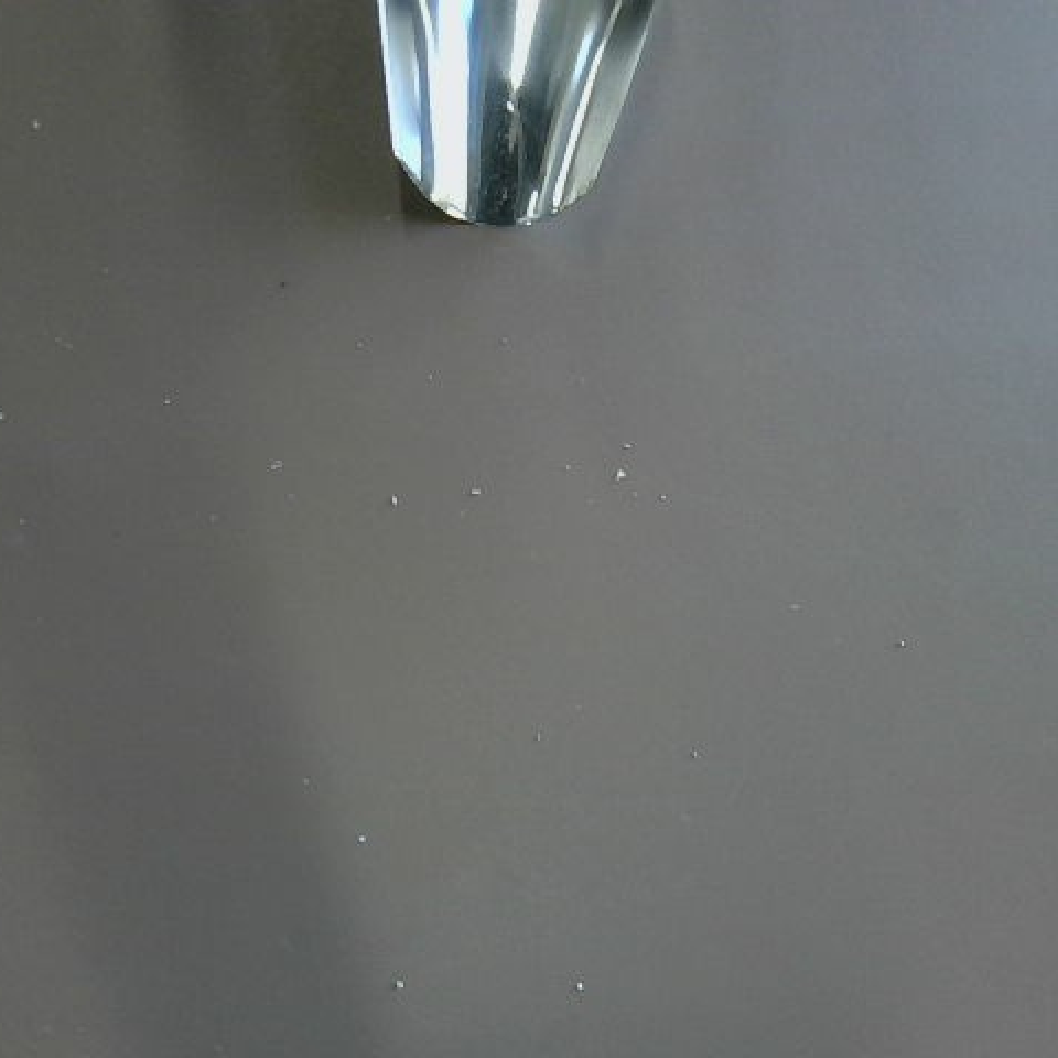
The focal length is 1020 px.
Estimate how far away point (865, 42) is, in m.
0.357
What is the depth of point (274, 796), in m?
0.363
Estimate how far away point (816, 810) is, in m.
0.375
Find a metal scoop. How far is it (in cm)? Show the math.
Pixel: (512, 100)
Edge pixels: (389, 113), (620, 113)
Size in pixels = 620 - 389 = 231 px
Physical size ≈ 7.6 cm
Distance = focal length × physical size / size in pixels = 1020 × 7.6 / 231 = 33.6 cm
